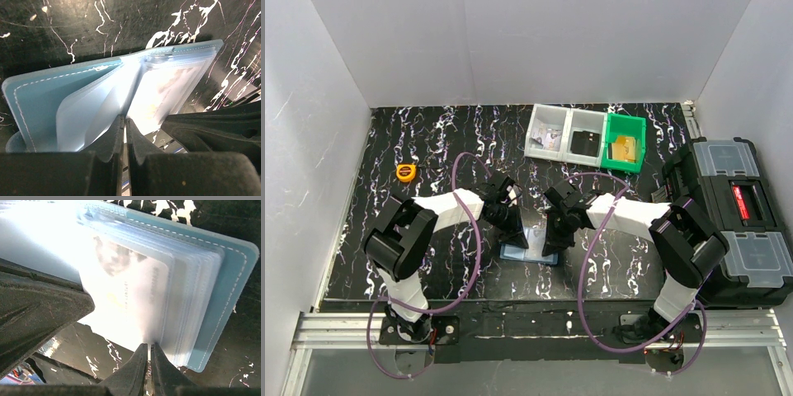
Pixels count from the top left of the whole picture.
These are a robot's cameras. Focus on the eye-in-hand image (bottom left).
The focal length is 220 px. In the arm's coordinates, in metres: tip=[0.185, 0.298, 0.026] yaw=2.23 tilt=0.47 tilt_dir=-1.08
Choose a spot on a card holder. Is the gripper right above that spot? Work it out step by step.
Card holder: at (233, 270)
Where the gripper would land: (150, 343)
Error right in the image ≈ 0.038 m
Error up in the image ≈ 0.064 m
Image right, in the arm's axes = (cos(yaw), sin(yaw)) = (cos(2.23), sin(2.23)) = (-0.612, 0.790)
Image up, in the arm's axes = (-sin(yaw), cos(yaw)) = (-0.790, -0.612)
Move = error right * image right + error up * image up = 0.038 * (-0.612, 0.790) + 0.064 * (-0.790, -0.612) = (-0.074, -0.009) m
Target = tip + move = (0.185, 0.298) + (-0.074, -0.009) = (0.111, 0.289) m
Distance to move = sqrt((-0.074)^2 + (-0.009)^2) = 0.075 m
Lined up (within 0.02 m)? 0.075 >= 0.02, so no
